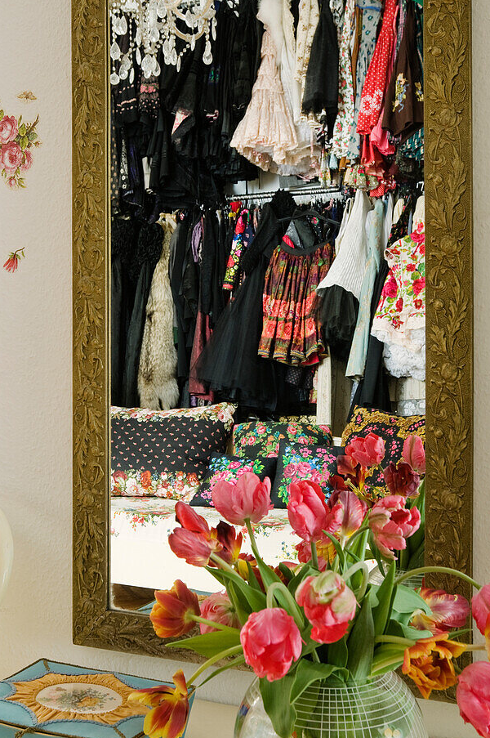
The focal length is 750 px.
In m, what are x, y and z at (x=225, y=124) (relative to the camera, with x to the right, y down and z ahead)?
(-0.03, -0.39, 1.20)

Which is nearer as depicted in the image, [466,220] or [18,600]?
[466,220]

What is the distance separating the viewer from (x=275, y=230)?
3.82 ft

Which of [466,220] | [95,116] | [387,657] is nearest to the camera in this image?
[387,657]

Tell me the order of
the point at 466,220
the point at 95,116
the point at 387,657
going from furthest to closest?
the point at 95,116 > the point at 466,220 > the point at 387,657

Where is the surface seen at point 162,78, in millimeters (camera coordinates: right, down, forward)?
(-135, -477, 1221)

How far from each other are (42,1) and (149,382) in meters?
0.72

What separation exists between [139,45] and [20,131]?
29 cm

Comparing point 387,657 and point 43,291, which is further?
point 43,291

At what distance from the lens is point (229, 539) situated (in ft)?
3.11

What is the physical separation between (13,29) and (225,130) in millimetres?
492

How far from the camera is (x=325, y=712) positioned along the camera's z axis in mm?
834

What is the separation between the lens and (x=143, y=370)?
1.25m

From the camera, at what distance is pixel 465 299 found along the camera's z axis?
1.07 meters

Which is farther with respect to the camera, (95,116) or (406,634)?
(95,116)

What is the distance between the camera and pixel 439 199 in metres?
1.08

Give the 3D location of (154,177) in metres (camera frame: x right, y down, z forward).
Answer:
(-0.15, -0.32, 1.23)

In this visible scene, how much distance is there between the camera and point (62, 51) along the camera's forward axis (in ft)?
4.34

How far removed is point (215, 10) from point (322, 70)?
0.21 meters

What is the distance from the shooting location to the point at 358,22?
1.12 metres

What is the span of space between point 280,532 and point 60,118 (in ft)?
2.68

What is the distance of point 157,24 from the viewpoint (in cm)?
123

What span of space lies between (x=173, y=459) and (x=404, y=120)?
63 centimetres
